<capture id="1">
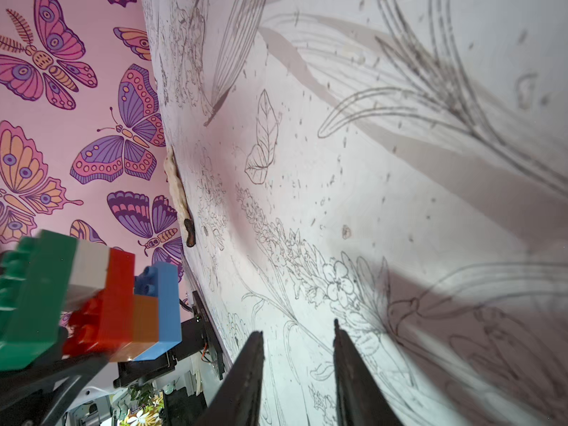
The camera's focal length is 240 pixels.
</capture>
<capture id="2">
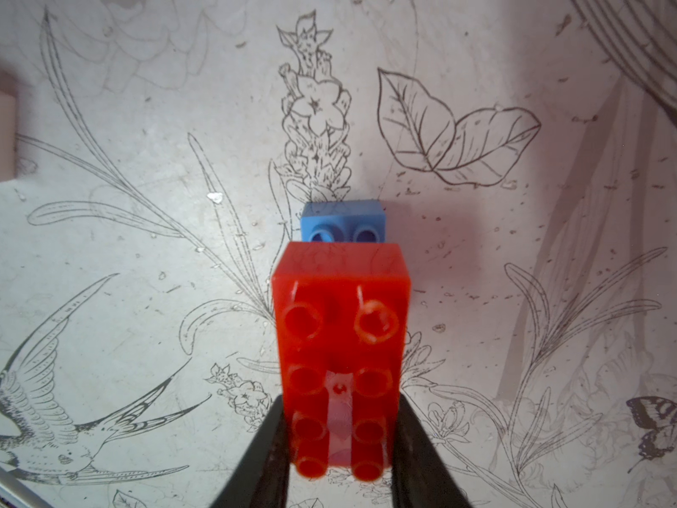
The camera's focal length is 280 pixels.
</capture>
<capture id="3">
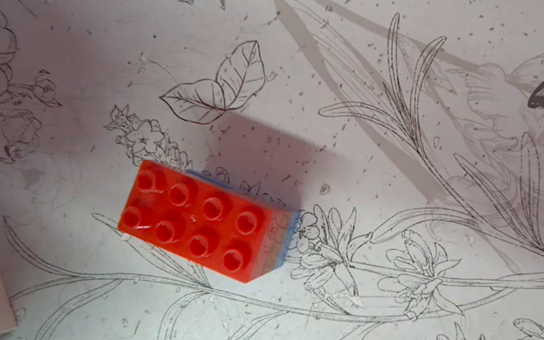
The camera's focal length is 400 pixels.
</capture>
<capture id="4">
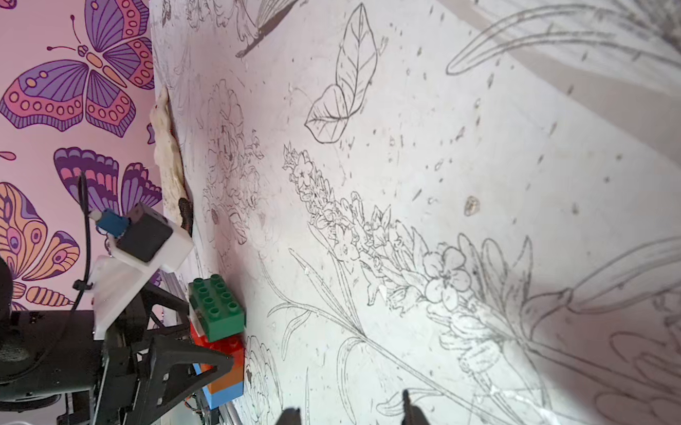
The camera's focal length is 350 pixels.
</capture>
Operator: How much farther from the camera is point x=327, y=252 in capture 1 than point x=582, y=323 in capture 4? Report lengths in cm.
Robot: 3.1 cm
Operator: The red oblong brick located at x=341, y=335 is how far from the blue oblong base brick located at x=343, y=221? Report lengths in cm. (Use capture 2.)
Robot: 4.8 cm
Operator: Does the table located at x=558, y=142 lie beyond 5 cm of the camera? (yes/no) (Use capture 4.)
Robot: yes
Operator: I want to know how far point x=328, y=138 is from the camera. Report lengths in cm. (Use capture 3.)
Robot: 23.5 cm
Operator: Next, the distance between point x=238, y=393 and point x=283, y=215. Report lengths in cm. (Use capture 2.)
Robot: 10.2 cm
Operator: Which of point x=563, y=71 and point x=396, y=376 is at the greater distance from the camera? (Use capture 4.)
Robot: point x=396, y=376
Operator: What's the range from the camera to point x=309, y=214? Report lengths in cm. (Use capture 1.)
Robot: 12.6 cm
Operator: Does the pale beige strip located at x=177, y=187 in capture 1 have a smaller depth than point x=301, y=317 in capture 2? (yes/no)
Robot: no
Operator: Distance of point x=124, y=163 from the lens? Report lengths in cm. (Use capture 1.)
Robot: 63.9 cm
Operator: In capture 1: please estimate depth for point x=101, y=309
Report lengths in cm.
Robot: 16.0 cm
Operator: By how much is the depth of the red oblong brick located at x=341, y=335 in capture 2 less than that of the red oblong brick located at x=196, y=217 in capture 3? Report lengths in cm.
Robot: 12.3 cm
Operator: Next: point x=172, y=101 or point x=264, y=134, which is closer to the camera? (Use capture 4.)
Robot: point x=264, y=134
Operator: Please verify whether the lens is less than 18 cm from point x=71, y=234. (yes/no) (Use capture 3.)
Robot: no
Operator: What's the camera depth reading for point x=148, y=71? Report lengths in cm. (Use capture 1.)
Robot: 61.3 cm
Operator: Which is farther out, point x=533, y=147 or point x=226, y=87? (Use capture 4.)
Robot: point x=226, y=87
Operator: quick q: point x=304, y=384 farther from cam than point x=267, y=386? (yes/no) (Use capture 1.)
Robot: no
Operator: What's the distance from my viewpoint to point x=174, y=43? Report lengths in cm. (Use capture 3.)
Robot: 26.9 cm
